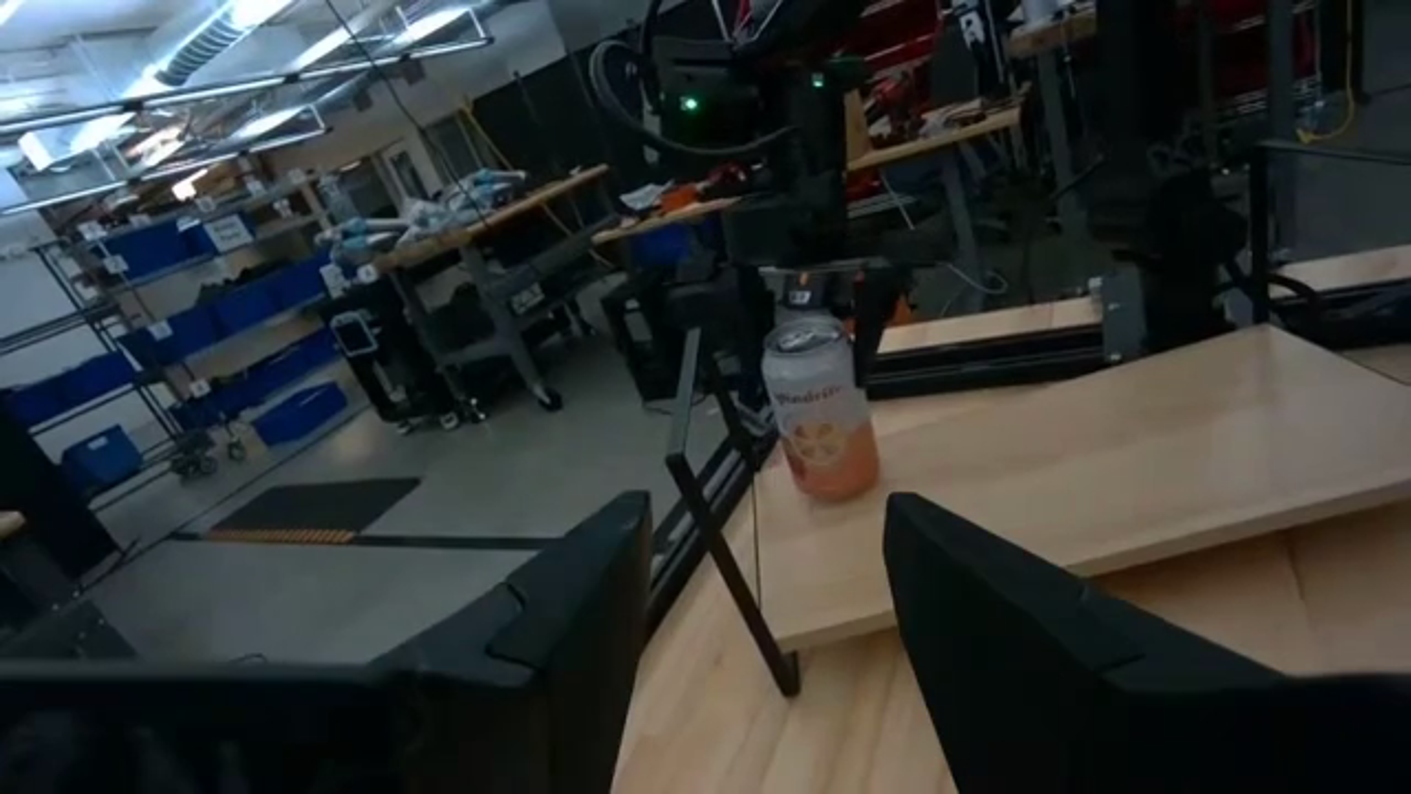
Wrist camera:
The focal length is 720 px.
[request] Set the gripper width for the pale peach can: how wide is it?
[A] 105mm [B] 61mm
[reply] B
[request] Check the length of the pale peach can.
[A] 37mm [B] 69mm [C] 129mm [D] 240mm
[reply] C
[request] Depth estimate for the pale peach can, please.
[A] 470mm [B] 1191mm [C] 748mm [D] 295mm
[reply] A
